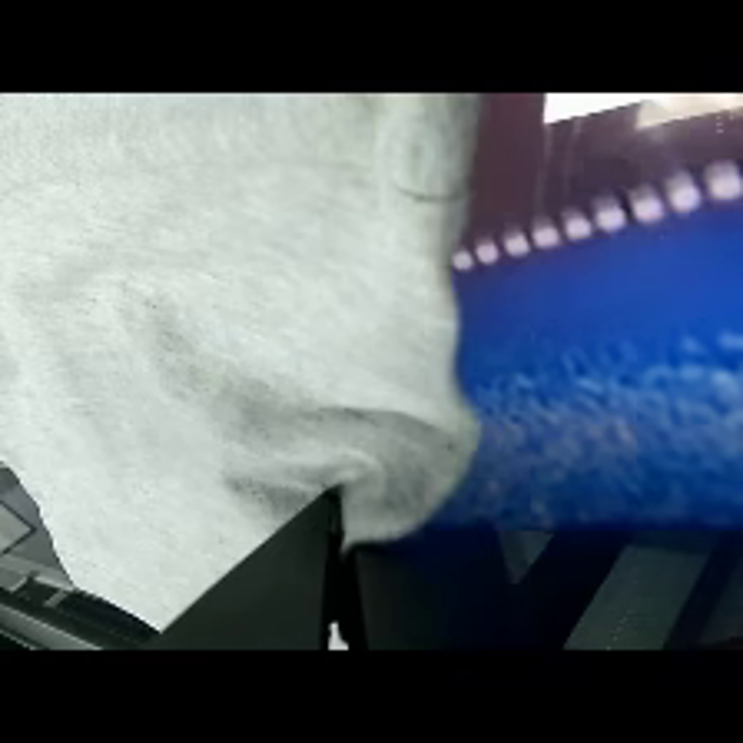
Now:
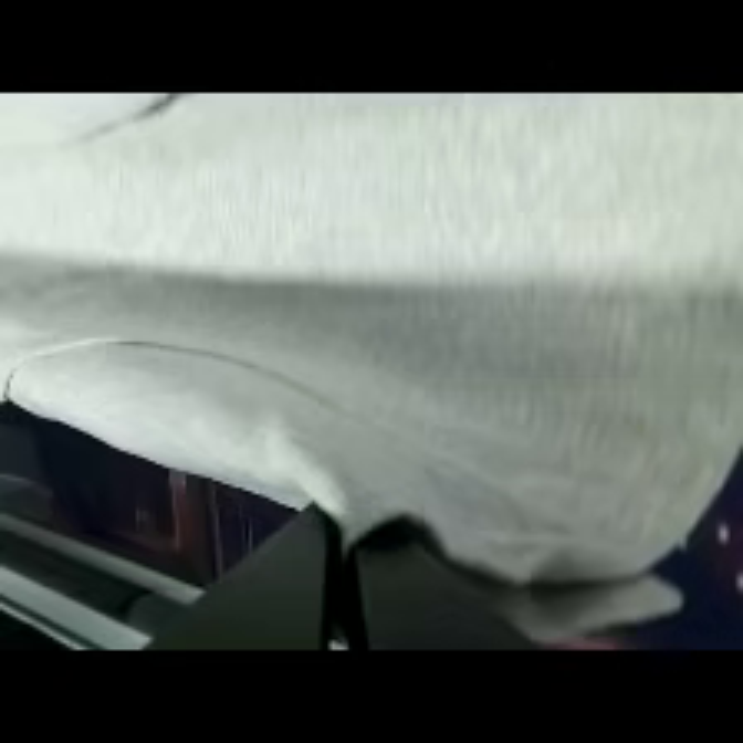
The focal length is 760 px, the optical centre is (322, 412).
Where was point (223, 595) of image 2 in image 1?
on the gripper
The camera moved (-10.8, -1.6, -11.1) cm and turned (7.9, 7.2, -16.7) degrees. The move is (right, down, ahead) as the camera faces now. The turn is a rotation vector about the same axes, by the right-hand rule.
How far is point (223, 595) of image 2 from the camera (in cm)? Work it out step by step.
In image 1: it moves with the camera, so can't triangulate
Depth by eye ~ 14.1 cm
